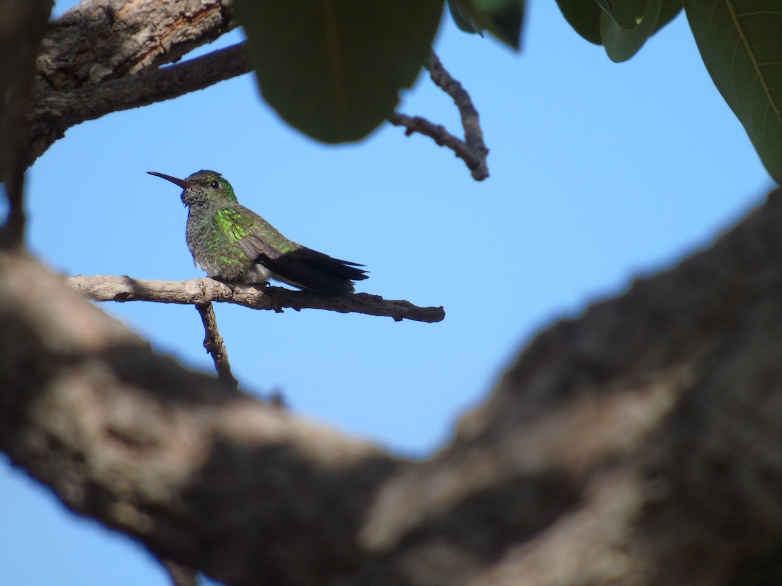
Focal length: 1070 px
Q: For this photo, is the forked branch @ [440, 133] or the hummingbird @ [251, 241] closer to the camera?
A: the forked branch
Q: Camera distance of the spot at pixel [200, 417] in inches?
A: 8.2 in
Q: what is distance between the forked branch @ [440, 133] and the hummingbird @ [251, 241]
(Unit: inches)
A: 5.5 in
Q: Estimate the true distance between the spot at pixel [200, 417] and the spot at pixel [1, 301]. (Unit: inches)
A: 1.7 in
